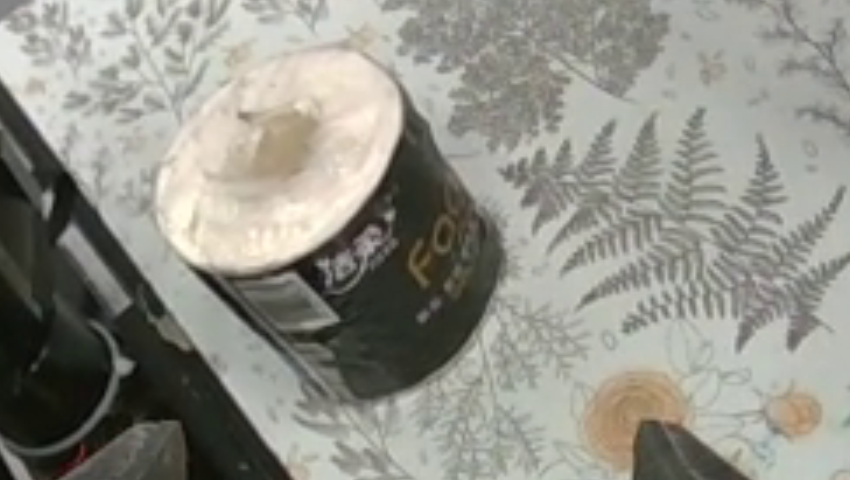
[request] What distance is the black-wrapped roll from the camera at, in centimeters? Digits only.
[reply] 47.8
[request] 20 centimetres wide hole, the black-wrapped roll pass or not
Answer yes or no.
[reply] yes
[request] how big is the black-wrapped roll lengthwise
Use centimeters. Digits only.
[reply] 13.4
